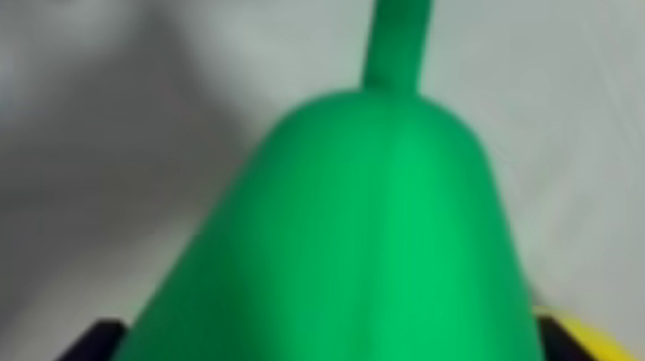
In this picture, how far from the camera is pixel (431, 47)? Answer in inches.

15 in or so.

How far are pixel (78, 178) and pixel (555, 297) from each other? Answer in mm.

About 231 mm apart.

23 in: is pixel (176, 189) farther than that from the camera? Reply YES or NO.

NO

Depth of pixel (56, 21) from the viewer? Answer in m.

I'd say 0.31 m.

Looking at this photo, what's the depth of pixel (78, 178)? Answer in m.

Roughly 0.32 m.

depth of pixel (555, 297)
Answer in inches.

16 in, roughly.

